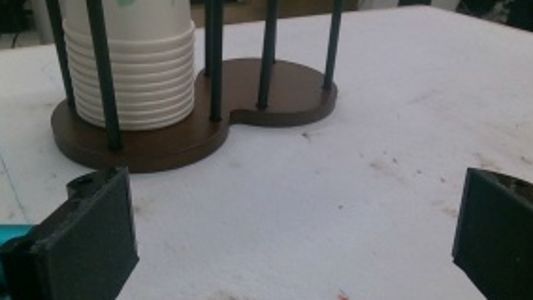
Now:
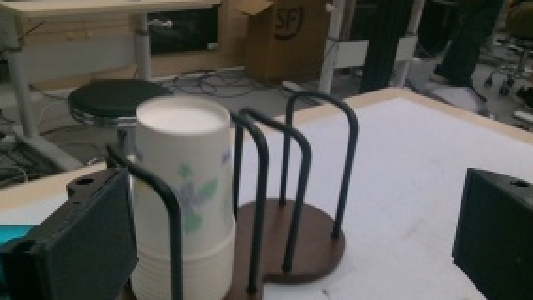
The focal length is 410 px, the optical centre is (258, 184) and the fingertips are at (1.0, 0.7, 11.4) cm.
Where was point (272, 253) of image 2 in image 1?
[243, 92]
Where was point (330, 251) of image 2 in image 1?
[317, 99]
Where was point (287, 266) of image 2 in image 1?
[262, 105]
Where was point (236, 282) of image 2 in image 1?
[196, 111]
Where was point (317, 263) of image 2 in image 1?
[300, 105]
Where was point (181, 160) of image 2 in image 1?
out of view
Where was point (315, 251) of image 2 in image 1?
[299, 96]
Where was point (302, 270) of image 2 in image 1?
[281, 110]
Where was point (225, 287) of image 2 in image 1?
[180, 111]
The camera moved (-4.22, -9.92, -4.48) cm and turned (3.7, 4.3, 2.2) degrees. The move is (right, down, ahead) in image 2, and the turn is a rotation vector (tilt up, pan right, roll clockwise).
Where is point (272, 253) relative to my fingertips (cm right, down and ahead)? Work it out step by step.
Same point in image 1: (243, 92)
Lens distortion: small
Corrected for the turn = (243, 92) rotated by (-3.7, -4.3, -2.2) degrees = (209, 120)
Parallax in y = 120 − 253 = -133 px
Pixels from centre = 120 − 184 = -64 px
Depth = (focal length × move down − pixels from centre × move ahead) / parallax = (410 × (-9.92) − (-64) × (-4.48)) / (-133) = (-4067.2 − 286.72) / (-133) = -4353.92 / (-133) = 32.7 cm
Right of the camera = (x − centre x) × depth / focal length = (272 − 258) × 32.7 / 410 = 1.1 cm
Down from the camera = (y − centre y) × depth / focal length = (253 − 184) × 32.7 / 410 = 5.5 cm
From the fingertips = (right, down, depth) − fingertips = (1.1, 5.5, 32.7) − (1.0, 0.7, 11.4) = (0.1, 4.8, 21.3) cm
If I closed now, would that point be between the fingertips? no
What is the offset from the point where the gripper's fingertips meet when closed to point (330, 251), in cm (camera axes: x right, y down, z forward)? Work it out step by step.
Same point in image 1: (317, 99)
Lens distortion: small
Corrected for the turn = (317, 99) rotated by (-3.7, -4.3, -2.2) degrees = (283, 125)
Parallax in y = 125 − 251 = -126 px
Pixels from centre = 125 − 184 = -59 px
Depth = (focal length × move down − pixels from centre × move ahead) / parallax = (410 × (-9.92) − (-59) × (-4.48)) / (-126) = (-4067.2 − 264.32) / (-126) = -4331.52 / (-126) = 34.4 cm
Right of the camera = (x − centre x) × depth / focal length = (330 − 258) × 34.4 / 410 = 6.0 cm
Down from the camera = (y − centre y) × depth / focal length = (251 − 184) × 34.4 / 410 = 5.6 cm
From the fingertips = (right, down, depth) − fingertips = (6.0, 5.6, 34.4) − (1.0, 0.7, 11.4) = (5.0, 4.9, 23.0) cm
If I closed now, would that point be between the fingertips? no
